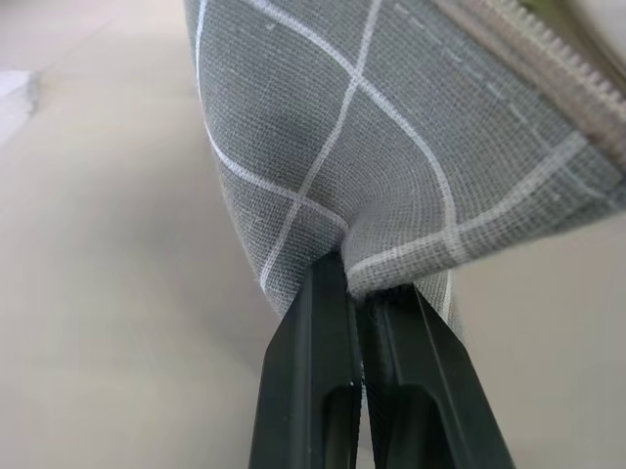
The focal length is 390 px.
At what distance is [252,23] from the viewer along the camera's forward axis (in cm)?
7.1

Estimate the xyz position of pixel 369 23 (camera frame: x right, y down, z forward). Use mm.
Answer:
(9, -34, 60)

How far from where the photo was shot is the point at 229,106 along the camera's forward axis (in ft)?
0.267

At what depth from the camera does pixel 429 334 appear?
0.061m

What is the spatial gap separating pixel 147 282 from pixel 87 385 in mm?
35

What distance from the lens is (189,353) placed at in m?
0.110

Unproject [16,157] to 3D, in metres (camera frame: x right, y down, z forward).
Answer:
(-0.148, -0.040, 0.189)

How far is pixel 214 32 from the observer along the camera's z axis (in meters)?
0.076

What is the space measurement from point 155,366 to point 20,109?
7.81 inches

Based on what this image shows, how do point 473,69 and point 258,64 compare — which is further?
point 258,64

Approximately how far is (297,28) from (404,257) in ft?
0.146

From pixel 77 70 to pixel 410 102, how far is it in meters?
0.262

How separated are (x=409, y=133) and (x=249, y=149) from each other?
3.7 centimetres

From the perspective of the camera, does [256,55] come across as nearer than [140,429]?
Yes

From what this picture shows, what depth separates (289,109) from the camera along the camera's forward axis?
0.254 ft

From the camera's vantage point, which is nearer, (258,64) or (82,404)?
(258,64)

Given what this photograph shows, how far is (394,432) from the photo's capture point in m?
0.060

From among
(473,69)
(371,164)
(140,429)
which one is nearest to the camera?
(473,69)

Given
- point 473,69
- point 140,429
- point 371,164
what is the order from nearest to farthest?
1. point 473,69
2. point 371,164
3. point 140,429

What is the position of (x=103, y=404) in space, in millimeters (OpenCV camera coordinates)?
(-58, 46, 106)

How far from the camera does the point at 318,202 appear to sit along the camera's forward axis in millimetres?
85

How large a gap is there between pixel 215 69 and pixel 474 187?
5.6 cm

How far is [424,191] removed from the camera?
0.062 m
